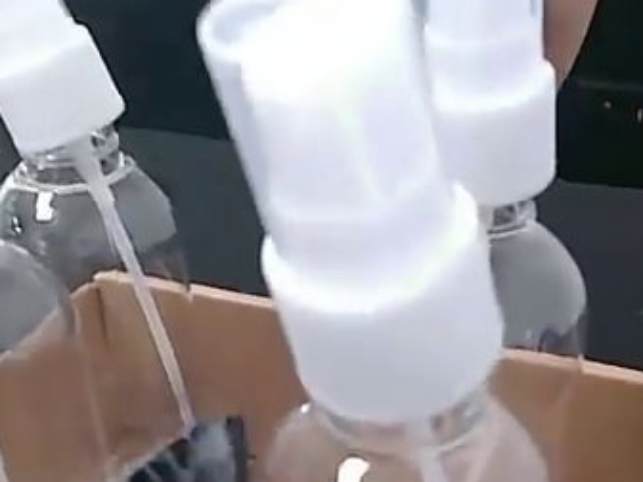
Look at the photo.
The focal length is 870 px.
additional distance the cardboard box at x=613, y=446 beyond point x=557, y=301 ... 0.048m
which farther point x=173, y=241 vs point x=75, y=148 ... point x=173, y=241
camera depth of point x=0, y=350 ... 0.139m
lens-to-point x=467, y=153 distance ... 0.130m
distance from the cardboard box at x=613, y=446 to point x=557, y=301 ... 0.066m
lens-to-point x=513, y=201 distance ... 0.133m
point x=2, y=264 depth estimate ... 0.137m
